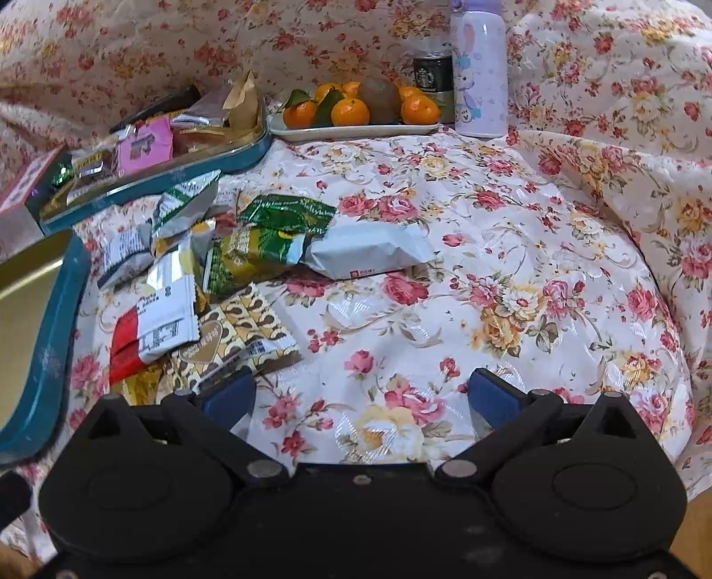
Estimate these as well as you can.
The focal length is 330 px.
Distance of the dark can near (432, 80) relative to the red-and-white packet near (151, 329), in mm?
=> 394 mm
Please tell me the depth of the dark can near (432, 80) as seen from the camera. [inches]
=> 13.5 in
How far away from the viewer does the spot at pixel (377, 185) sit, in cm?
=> 26.3 cm
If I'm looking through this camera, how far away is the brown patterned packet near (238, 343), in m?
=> 0.144 m
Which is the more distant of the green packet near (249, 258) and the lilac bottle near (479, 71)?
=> the lilac bottle
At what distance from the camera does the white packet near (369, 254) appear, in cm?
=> 18.7 cm
